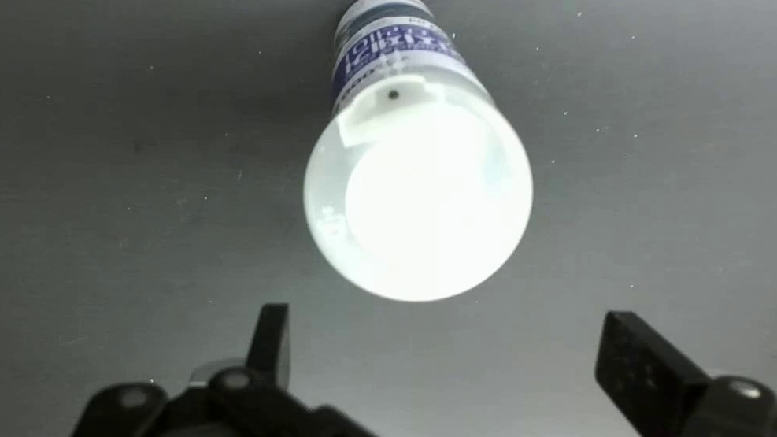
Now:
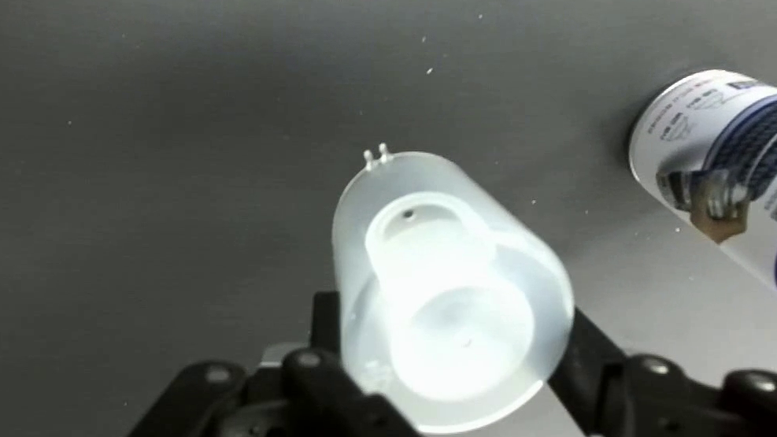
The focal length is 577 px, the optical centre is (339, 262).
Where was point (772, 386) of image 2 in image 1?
on the gripper
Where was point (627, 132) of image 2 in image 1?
[338, 15]
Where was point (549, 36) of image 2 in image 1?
out of view
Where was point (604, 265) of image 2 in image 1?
[310, 137]
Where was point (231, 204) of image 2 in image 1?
out of view
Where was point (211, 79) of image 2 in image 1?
out of view
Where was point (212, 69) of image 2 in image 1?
out of view
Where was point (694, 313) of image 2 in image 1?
hidden
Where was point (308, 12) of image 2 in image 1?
out of view
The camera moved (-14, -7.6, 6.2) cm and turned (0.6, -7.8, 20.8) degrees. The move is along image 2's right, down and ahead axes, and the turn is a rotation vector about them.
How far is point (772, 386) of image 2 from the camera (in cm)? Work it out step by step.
In image 1: it moves with the camera, so can't triangulate
Depth by eye: about 11.4 cm
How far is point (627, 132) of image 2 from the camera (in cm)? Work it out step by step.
In image 1: (338, 15)
Lens distortion: small
With the camera's turn undone = (338, 15) rotated by (-0.6, 7.8, -20.8) degrees = (329, 25)
Disparity in x = 329 - 627 = -298 px
Pixels from centre = 329 - 339 = -10 px
Depth = (focal length * move right - pixels from centre * move ahead) / disparity = (577 * (-14) - (-10) * 6.2) / (-298) = (-8078 - (-62)) / (-298) = -8016 / (-298) = 26.9 cm
